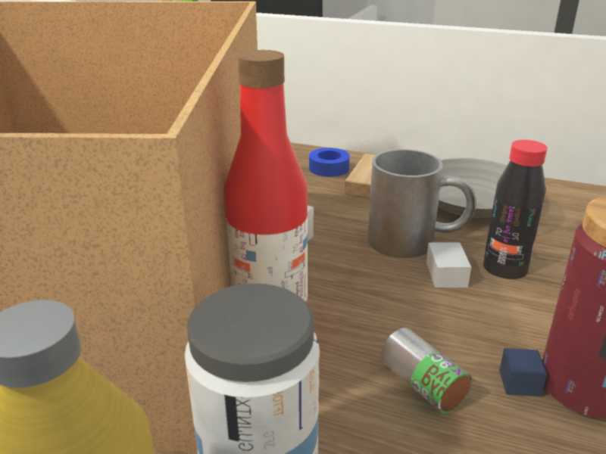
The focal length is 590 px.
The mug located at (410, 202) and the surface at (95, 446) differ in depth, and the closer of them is the surface at (95, 446).
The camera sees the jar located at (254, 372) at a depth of 277 millimetres.
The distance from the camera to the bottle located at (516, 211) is 530 millimetres.
